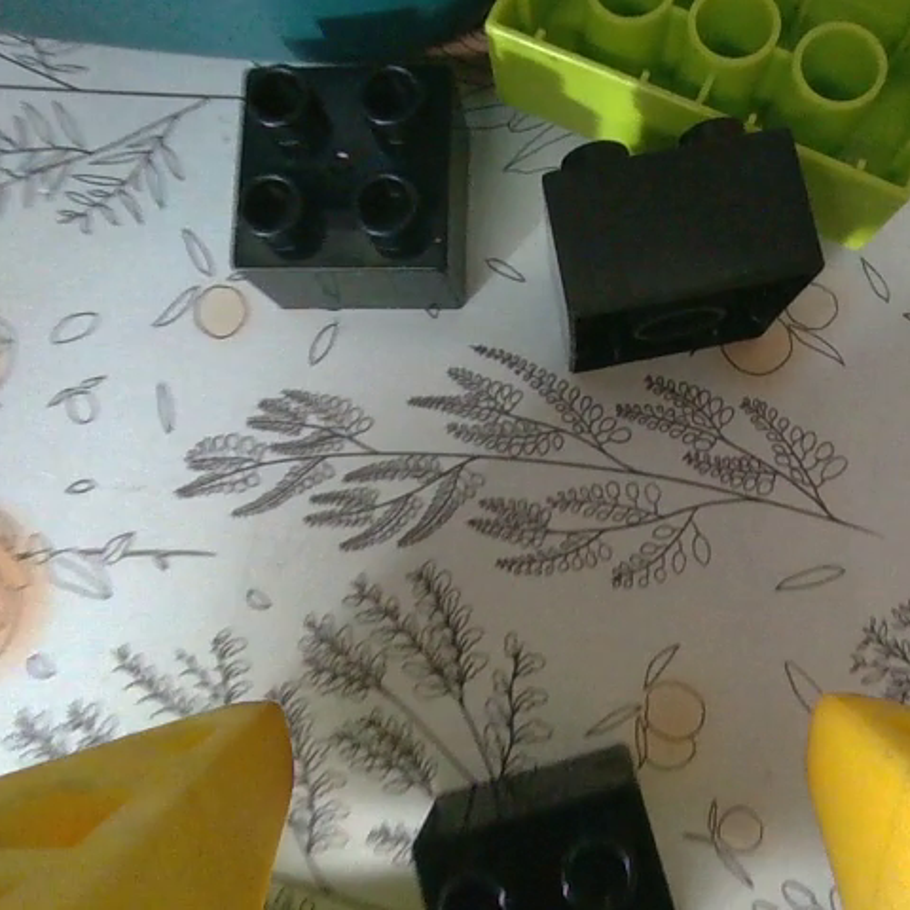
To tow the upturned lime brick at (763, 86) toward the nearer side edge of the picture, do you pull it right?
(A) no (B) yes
(B) yes
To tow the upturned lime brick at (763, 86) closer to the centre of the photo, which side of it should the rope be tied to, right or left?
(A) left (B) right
(A) left
